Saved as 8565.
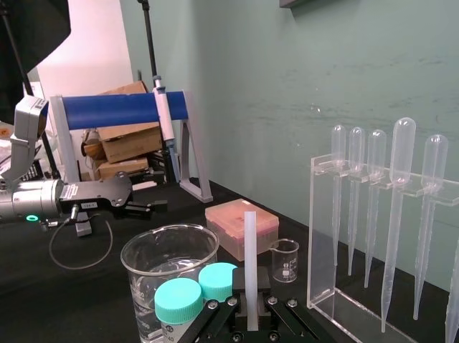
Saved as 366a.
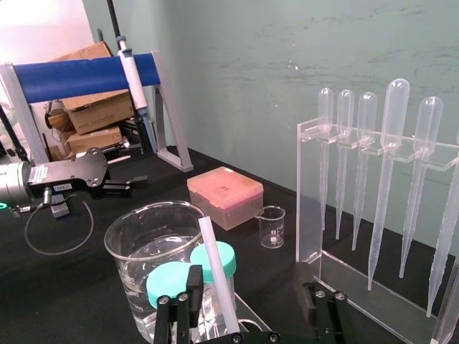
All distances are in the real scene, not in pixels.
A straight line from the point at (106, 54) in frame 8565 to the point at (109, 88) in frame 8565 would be 28.3 centimeters long.
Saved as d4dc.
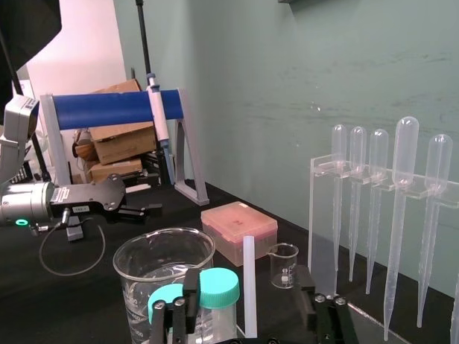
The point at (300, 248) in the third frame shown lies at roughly 48.4 centimeters from the camera.
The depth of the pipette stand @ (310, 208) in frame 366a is 31.9 centimeters.
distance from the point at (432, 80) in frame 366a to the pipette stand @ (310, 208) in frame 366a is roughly 41.9 centimeters
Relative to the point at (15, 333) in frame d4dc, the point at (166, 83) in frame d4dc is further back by 137.7 centimeters.
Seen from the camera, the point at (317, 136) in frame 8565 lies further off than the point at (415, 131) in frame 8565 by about 23.7 centimeters.
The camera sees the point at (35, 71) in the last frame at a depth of 224.7 centimeters.
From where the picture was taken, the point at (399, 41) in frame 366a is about 55.0 centimeters away.
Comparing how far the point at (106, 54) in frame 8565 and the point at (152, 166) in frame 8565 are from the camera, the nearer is the point at (152, 166) in frame 8565.
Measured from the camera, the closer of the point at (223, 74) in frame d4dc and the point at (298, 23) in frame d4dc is the point at (298, 23) in frame d4dc.
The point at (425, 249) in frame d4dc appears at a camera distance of 21.7 centimeters.
